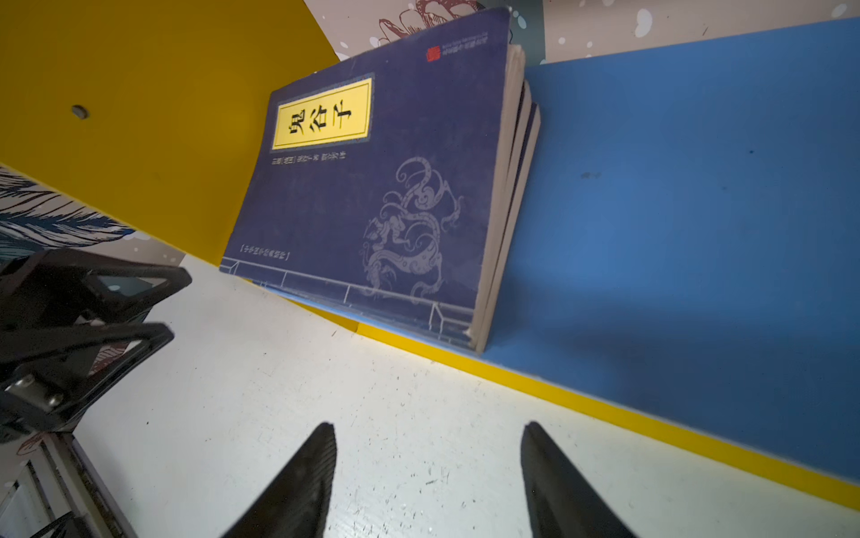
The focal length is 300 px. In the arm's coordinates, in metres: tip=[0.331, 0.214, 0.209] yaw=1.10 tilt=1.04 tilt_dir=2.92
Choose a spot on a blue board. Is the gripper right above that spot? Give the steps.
Blue board: pixel (679, 299)
Spot straight below the gripper: (472, 440)
Error right in the picture ≈ 0.096 m
Error up in the picture ≈ 0.048 m
Picture right, in the arm's axes = (cos(yaw), sin(yaw)) = (cos(1.10), sin(1.10)) = (0.454, 0.891)
Picture up, in the arm's axes = (-sin(yaw), cos(yaw)) = (-0.891, 0.454)
Move = error right × picture right + error up × picture up = 0.096 × (0.454, 0.891) + 0.048 × (-0.891, 0.454) = (0.001, 0.107) m
Goal = tip + move = (0.331, 0.214) + (0.001, 0.107) = (0.332, 0.321) m
Distance to move = √(0.001² + 0.107²) = 0.107 m
Lined up (within 0.02 m)? 0.107 ≥ 0.02, so no
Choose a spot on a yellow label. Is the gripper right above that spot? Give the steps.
Yellow label: pixel (329, 116)
Spot straight below the gripper: (472, 440)
Error right in the picture ≈ -0.055 m
Error up in the picture ≈ 0.159 m
Picture right, in the arm's axes = (cos(yaw), sin(yaw)) = (cos(1.10), sin(1.10)) = (0.454, 0.891)
Picture up, in the arm's axes = (-sin(yaw), cos(yaw)) = (-0.891, 0.454)
Move = error right × picture right + error up × picture up = -0.055 × (0.454, 0.891) + 0.159 × (-0.891, 0.454) = (-0.167, 0.023) m
Goal = tip + move = (0.331, 0.214) + (-0.167, 0.023) = (0.164, 0.237) m
Distance to move = √((-0.167)² + 0.023²) = 0.169 m
Lined up (within 0.02 m)? 0.169 ≥ 0.02, so no
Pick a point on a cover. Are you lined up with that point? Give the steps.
Cover: pixel (359, 232)
Spot straight below the gripper: (472, 440)
Error right in the picture ≈ -0.039 m
Error up in the picture ≈ 0.088 m
Picture right, in the arm's axes = (cos(yaw), sin(yaw)) = (cos(1.10), sin(1.10)) = (0.454, 0.891)
Picture up, in the arm's axes = (-sin(yaw), cos(yaw)) = (-0.891, 0.454)
Move = error right × picture right + error up × picture up = -0.039 × (0.454, 0.891) + 0.088 × (-0.891, 0.454) = (-0.096, 0.005) m
Goal = tip + move = (0.331, 0.214) + (-0.096, 0.005) = (0.235, 0.219) m
Distance to move = √((-0.096)² + 0.005²) = 0.096 m
Lined up (within 0.02 m)? 0.096 ≥ 0.02, so no
